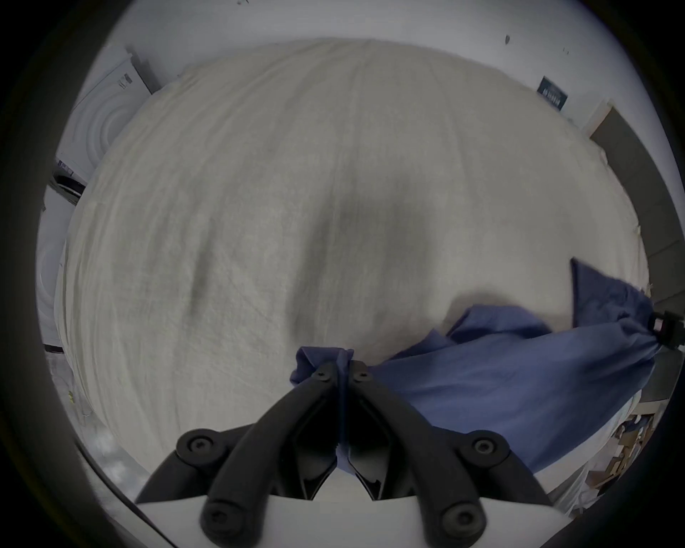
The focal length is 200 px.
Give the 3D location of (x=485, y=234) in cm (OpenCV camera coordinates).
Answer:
(10.4, -3.0, 12.3)

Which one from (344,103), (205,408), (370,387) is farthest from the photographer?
(344,103)

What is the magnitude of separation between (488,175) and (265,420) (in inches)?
8.86

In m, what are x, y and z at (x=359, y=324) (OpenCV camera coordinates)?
(0.009, 0.028, 0.112)

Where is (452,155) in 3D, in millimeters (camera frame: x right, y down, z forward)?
(95, -103, 140)

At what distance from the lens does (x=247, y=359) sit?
108 mm

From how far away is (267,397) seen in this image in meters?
0.103

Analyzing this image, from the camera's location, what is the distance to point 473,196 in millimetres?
130

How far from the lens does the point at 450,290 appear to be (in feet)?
0.377

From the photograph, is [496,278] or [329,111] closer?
[496,278]

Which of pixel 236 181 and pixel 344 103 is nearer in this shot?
pixel 236 181

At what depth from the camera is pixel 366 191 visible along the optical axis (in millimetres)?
131

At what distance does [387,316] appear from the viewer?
11.3 cm

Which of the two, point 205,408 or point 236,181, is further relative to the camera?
point 236,181

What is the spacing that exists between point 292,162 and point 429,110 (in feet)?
0.531

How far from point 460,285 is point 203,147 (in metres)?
0.274

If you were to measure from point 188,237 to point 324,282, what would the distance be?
11.9 cm

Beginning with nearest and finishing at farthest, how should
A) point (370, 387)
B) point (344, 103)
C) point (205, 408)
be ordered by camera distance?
point (370, 387) → point (205, 408) → point (344, 103)

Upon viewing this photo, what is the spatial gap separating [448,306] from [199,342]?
0.166 metres

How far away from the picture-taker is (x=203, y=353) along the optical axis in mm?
109

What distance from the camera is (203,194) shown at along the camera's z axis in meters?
0.139

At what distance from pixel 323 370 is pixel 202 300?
96 mm

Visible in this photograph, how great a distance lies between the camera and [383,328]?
11.1 cm
